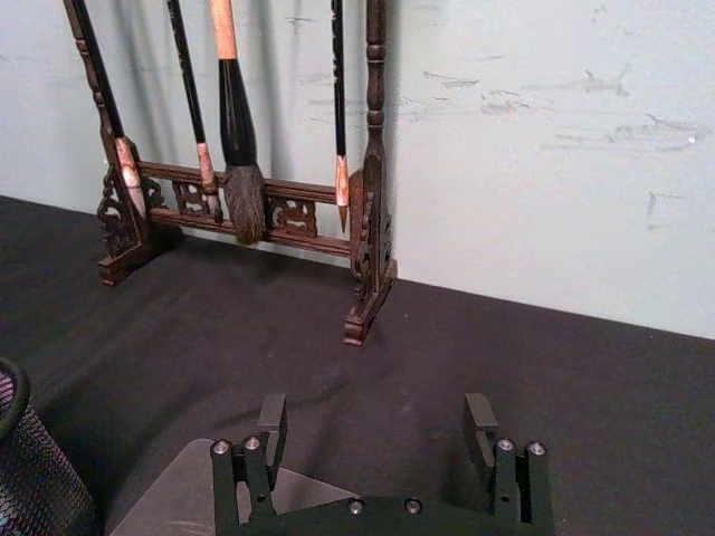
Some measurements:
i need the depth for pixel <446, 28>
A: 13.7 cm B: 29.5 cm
B
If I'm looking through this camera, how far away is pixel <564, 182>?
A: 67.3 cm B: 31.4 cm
B
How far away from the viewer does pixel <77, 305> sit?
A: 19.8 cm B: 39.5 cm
B
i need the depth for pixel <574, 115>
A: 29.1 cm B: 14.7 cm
A
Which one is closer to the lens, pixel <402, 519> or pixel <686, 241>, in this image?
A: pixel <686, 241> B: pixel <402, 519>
B
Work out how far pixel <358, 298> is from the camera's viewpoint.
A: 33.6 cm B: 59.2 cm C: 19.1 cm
A
